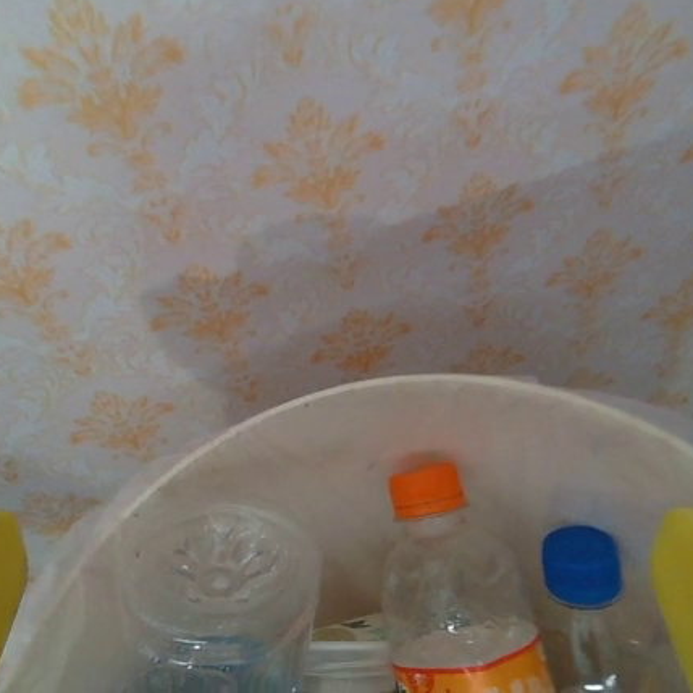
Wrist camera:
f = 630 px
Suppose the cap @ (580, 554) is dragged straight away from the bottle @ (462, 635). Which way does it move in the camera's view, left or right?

Right

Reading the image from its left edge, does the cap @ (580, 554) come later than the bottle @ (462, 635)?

Yes

